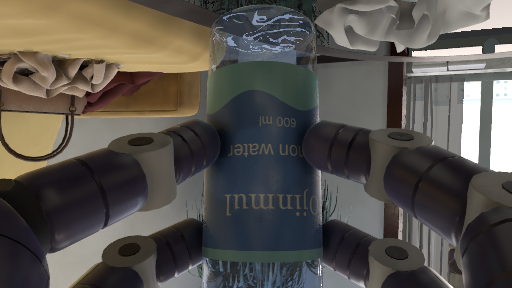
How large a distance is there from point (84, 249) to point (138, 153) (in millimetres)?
2425

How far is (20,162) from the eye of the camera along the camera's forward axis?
4.042 ft

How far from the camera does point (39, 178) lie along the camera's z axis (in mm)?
117

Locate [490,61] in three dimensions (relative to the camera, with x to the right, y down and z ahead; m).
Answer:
(1.726, -0.607, 2.702)

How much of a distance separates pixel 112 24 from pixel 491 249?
2.284ft

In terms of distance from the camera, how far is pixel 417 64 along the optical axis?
8.942ft

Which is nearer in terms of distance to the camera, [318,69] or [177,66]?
[177,66]

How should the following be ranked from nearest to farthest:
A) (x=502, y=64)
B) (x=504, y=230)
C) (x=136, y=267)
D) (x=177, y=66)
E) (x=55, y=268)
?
(x=504, y=230)
(x=136, y=267)
(x=177, y=66)
(x=55, y=268)
(x=502, y=64)

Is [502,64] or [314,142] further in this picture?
[502,64]

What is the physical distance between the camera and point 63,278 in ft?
7.00

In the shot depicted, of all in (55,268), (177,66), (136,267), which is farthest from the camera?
(55,268)

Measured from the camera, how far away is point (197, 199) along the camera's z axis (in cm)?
325.3

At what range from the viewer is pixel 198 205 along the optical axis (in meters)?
3.27

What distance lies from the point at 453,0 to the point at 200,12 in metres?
0.21

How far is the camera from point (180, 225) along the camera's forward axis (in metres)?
0.20

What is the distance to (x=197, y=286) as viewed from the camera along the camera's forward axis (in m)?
3.29

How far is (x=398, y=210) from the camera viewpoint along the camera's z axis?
2.85m

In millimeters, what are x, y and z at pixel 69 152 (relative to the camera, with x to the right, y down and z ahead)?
(-1088, 50, 2141)

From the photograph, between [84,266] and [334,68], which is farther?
[334,68]

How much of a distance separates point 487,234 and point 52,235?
4.91 inches

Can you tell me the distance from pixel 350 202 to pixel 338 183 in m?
0.18

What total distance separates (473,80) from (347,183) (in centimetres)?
127.2

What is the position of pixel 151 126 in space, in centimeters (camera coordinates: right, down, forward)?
(-77.5, -13.0, 272.3)
